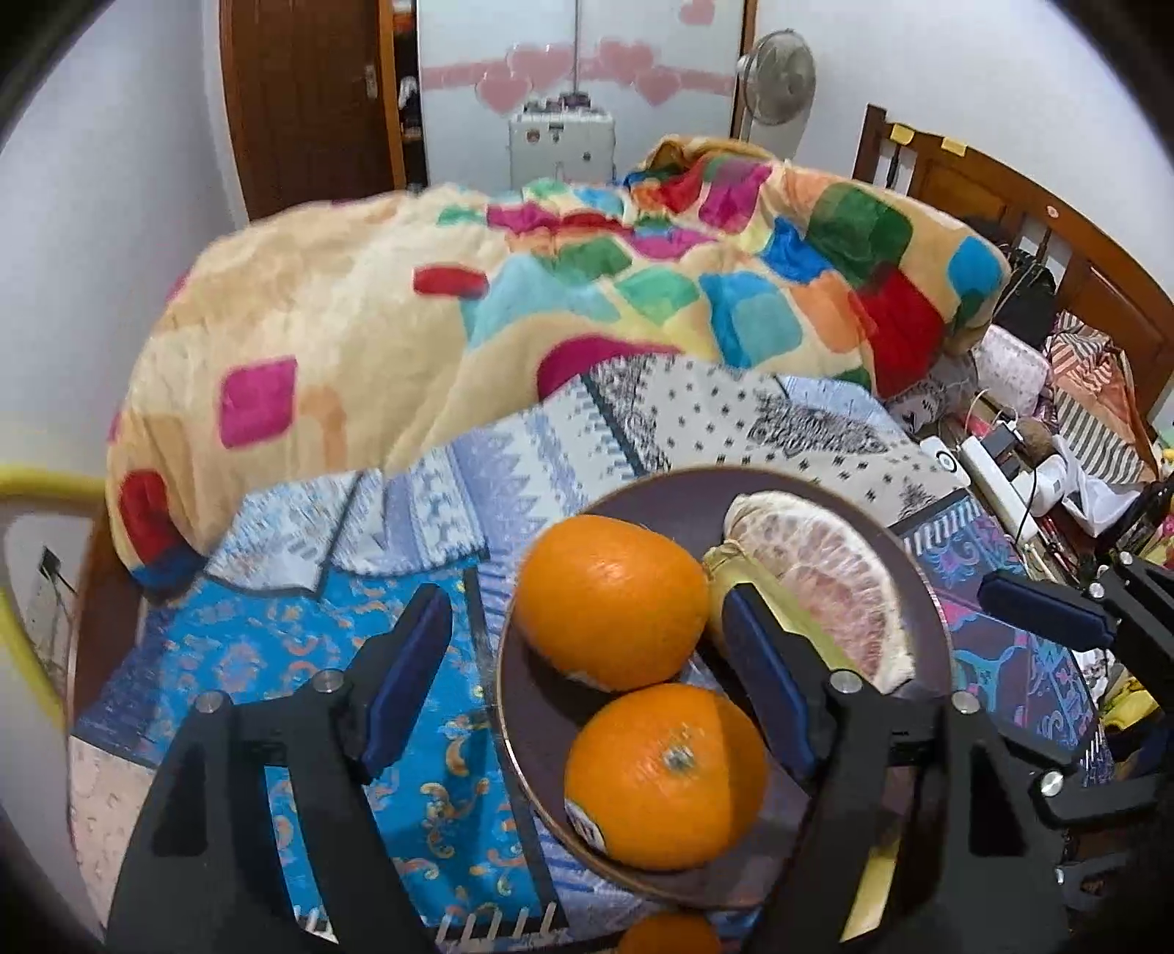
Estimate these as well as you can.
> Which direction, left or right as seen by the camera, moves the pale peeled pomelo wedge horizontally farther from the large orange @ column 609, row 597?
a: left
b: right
b: right
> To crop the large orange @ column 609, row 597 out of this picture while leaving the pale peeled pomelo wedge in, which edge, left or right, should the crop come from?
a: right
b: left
b: left
